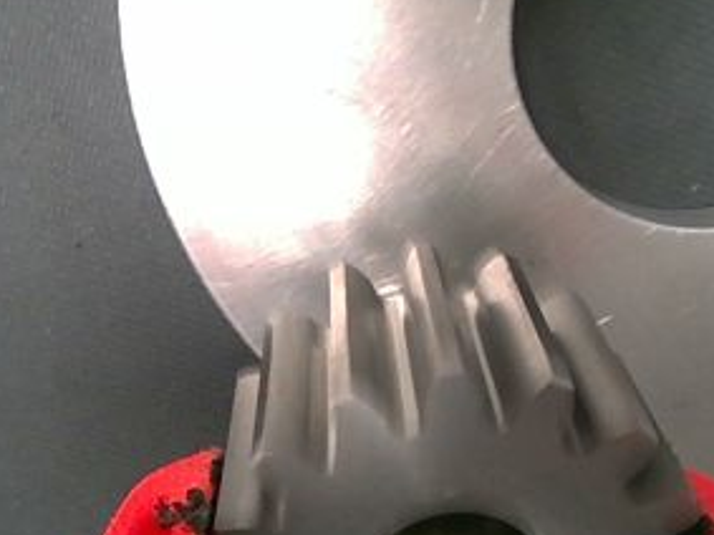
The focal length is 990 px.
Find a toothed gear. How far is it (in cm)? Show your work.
Location: (452, 505)
Opposite edges: (225, 464), (685, 525)
Size in pixels = √((685 - 225)² + (525 - 464)²) = 464 px
Real size ≈ 3.9 cm
Depth = focal length × real size / size in pixels = 990 × 3.9 / 464 = 8.3 cm
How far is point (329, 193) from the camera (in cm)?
11.8
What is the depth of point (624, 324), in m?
0.128
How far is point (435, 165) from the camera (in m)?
0.118
